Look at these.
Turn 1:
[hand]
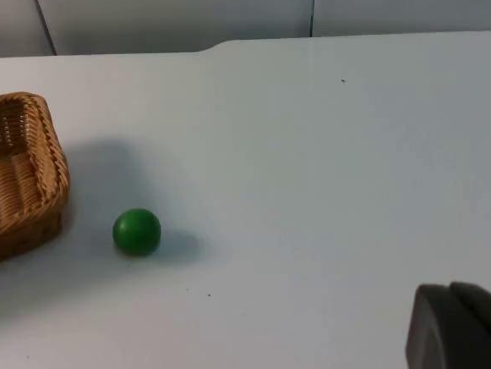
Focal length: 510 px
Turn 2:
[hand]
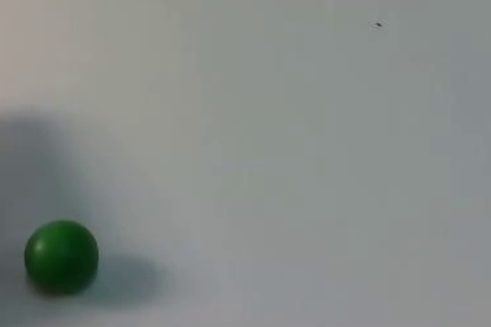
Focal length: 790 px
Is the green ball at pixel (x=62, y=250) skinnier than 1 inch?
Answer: Nope.
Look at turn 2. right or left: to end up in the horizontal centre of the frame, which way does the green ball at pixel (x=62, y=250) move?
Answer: right
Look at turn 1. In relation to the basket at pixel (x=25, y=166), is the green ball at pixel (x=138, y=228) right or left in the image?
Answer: right
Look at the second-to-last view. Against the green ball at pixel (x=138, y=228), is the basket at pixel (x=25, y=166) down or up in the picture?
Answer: up
